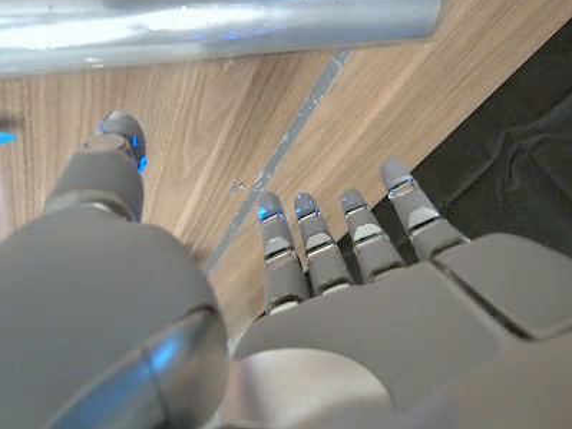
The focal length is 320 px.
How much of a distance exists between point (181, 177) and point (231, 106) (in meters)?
0.099

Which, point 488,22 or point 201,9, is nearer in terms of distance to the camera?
point 201,9

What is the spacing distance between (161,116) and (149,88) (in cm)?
2.8

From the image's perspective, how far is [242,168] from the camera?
0.378m

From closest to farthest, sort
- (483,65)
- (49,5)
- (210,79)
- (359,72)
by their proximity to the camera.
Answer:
(49,5), (210,79), (359,72), (483,65)

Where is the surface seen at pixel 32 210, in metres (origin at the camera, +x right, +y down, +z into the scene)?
(-0.247, -0.004, 0.316)

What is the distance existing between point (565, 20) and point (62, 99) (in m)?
0.522

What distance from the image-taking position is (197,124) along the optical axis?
305 mm

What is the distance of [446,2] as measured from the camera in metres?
0.293

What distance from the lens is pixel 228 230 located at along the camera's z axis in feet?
1.563

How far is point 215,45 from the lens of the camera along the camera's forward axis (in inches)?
8.15

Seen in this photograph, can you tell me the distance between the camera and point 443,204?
480 millimetres

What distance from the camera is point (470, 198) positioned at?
0.449m

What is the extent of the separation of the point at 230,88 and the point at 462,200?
1.187ft

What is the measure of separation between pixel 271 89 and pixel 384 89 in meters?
0.136

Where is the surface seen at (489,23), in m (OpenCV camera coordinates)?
(0.214, -0.184, 0.331)

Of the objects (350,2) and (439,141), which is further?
(439,141)

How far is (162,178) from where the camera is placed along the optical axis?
34.6 cm

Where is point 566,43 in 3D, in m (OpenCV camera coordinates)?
(0.326, -0.181, 0.364)

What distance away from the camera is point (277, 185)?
43.0cm

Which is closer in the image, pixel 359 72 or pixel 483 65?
pixel 359 72

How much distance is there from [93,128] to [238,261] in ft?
1.128

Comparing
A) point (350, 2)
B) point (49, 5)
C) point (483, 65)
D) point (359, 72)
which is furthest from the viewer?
point (483, 65)
